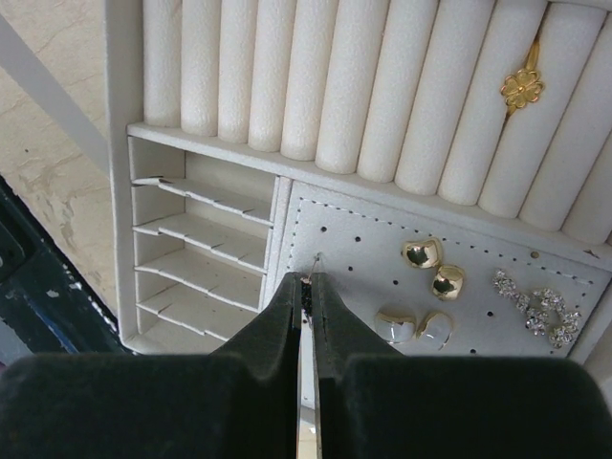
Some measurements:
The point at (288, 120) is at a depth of 0.140 metres.
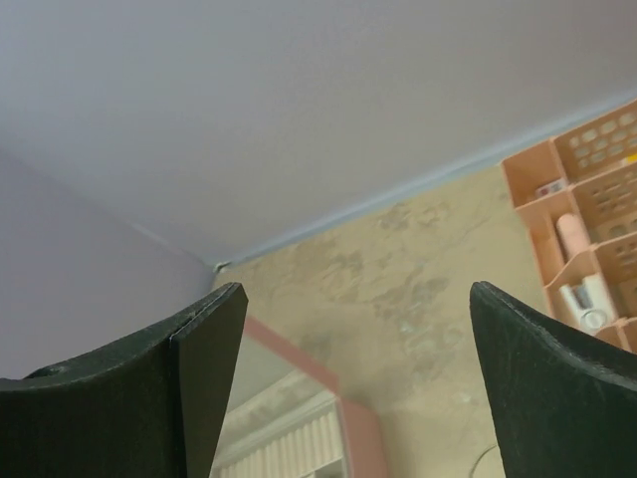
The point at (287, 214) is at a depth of 0.873 metres.
